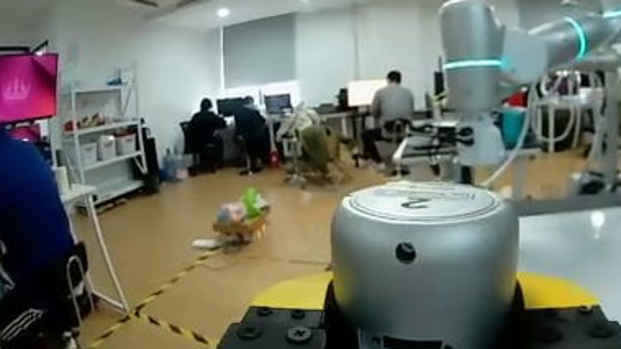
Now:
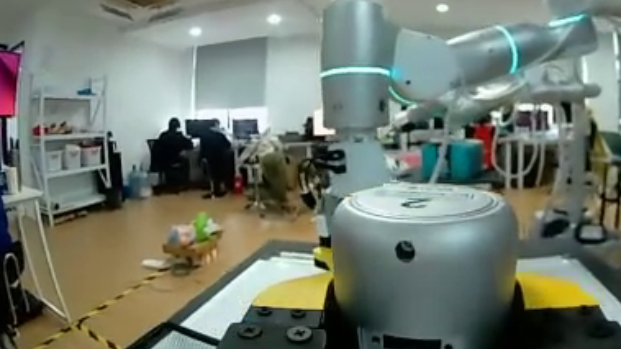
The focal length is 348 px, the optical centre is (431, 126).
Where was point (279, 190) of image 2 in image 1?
[320, 162]
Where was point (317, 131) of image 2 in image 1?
[351, 102]
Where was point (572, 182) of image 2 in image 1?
[607, 146]
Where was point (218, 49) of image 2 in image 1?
[245, 28]
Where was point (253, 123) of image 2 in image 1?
[285, 98]
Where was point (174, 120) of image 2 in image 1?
[206, 100]
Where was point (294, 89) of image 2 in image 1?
[325, 61]
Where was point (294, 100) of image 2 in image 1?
[326, 72]
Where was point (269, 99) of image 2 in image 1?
[300, 72]
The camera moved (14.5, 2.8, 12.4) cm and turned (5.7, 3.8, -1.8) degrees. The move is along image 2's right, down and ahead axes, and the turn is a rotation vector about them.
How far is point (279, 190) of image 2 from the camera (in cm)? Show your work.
Same point in image 1: (320, 162)
Lens distortion: too large to triangulate
Estimated depth ~ 347.7 cm
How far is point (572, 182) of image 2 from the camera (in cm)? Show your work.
Same point in image 1: (607, 146)
Lens distortion: too large to triangulate
Estimated depth ~ 213.2 cm
